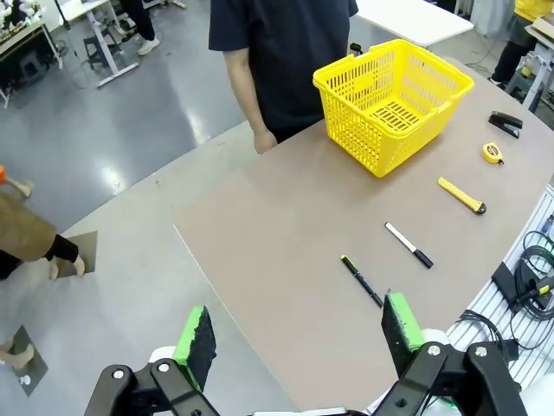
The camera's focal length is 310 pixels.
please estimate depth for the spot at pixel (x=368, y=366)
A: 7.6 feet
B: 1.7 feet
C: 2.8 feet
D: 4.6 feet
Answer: B
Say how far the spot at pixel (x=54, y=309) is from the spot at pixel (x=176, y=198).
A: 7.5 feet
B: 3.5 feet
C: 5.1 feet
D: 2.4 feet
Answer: B
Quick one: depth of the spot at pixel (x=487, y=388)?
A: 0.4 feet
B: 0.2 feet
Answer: B
